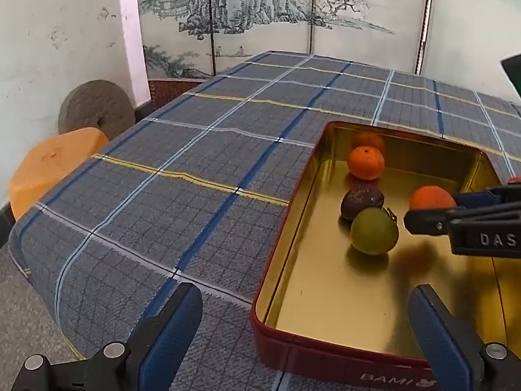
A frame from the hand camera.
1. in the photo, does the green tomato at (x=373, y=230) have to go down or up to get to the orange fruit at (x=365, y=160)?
Up.
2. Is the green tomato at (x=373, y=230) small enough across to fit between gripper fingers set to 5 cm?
Yep.
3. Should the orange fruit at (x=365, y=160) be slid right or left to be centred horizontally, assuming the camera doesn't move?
Left.
